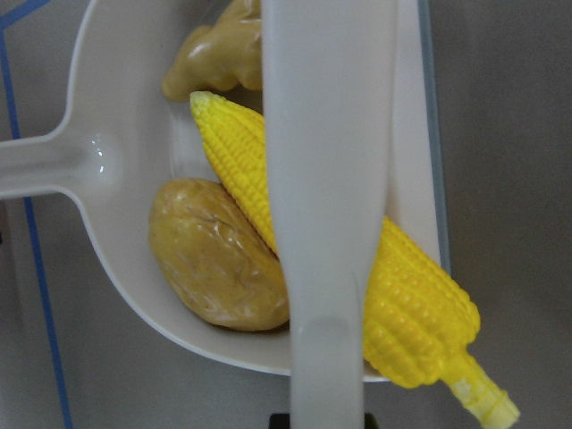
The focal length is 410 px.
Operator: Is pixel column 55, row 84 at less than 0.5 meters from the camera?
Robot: Yep
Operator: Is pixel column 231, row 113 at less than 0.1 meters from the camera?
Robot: Nope
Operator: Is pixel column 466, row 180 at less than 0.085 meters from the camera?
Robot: Nope
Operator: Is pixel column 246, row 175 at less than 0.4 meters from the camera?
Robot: Yep
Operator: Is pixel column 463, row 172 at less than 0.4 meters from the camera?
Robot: Yep
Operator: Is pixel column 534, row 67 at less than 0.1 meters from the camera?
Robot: Nope
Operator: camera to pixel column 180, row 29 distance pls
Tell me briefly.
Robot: Roughly 0.240 meters from the viewpoint.
